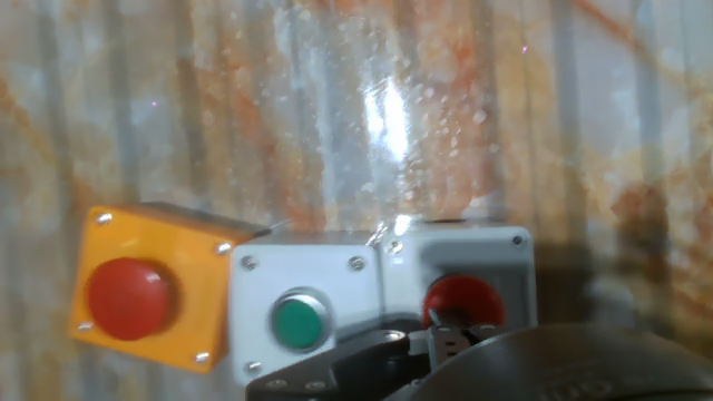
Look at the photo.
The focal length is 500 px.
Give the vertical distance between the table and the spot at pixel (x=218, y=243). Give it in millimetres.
about 63 mm
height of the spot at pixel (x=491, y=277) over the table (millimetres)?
about 69 mm
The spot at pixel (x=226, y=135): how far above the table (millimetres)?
about 0 mm
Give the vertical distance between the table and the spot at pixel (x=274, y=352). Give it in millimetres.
about 74 mm
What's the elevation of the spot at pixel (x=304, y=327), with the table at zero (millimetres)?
about 82 mm
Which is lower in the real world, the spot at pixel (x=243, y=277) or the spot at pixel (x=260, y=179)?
the spot at pixel (x=260, y=179)
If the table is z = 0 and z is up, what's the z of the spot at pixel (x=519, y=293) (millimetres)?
about 69 mm
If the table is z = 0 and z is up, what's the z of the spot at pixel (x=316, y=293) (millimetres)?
about 75 mm
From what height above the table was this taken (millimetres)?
about 310 mm
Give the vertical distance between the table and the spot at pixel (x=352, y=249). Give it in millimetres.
about 70 mm
